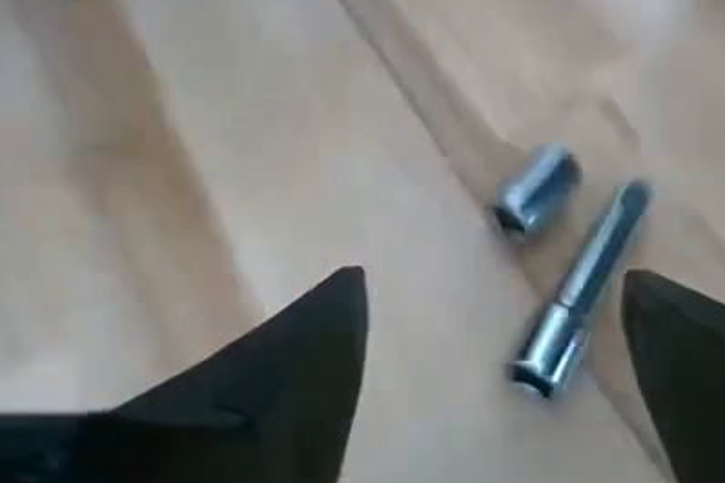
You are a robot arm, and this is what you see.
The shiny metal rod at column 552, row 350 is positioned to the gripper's right.
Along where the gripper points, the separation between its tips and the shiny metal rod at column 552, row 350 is 3 cm.
